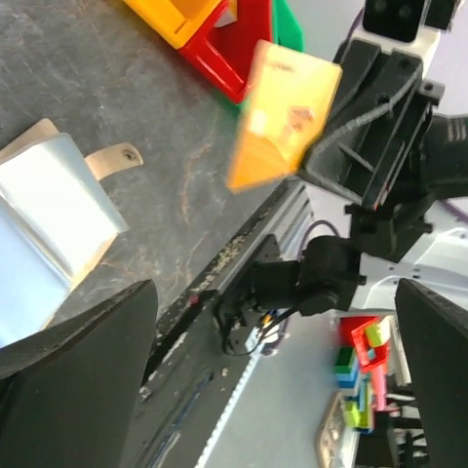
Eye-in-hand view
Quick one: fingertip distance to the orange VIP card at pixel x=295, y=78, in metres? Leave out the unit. 0.097
